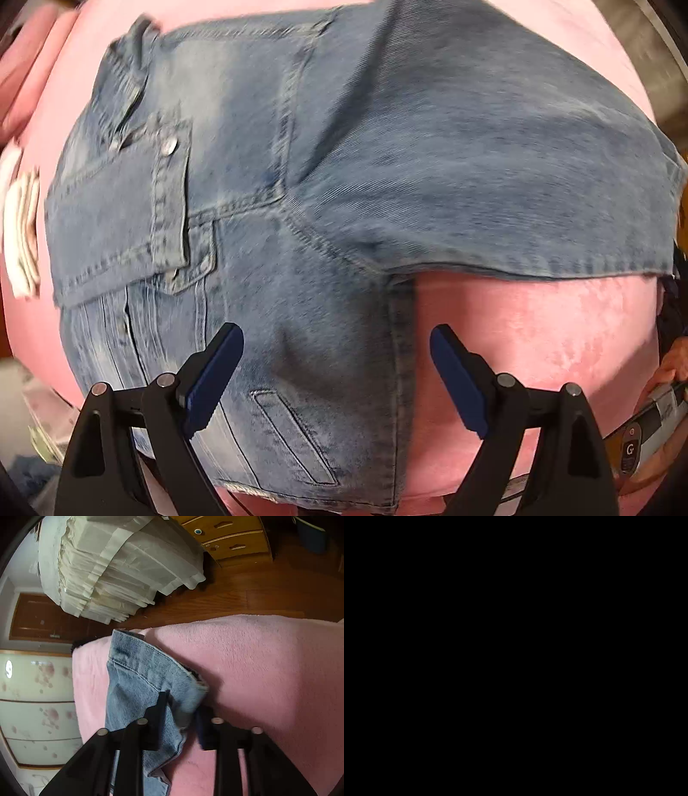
Tell me: point (155, 686) or point (120, 666), which is nearer the camera?
Answer: Point (155, 686).
how far point (170, 682) from point (104, 738)
Answer: About 6.9 cm.
How much distance separates the camera from point (104, 738)?
Answer: About 5.8 cm.
What's the depth of point (160, 707) in this frame?
Answer: About 9.2 cm.
